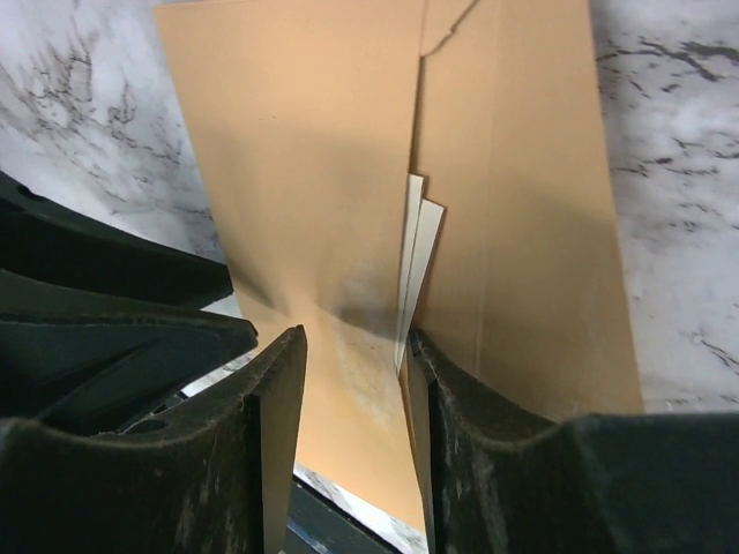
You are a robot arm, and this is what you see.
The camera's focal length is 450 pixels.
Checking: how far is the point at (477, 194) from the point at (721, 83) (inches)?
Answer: Roughly 2 in.
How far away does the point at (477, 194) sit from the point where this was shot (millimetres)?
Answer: About 110 mm from the camera.
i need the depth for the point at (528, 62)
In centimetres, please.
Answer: I'd say 9 cm.
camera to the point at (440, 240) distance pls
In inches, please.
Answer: About 5 in.
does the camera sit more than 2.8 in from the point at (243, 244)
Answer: Yes
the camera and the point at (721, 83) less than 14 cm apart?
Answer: Yes
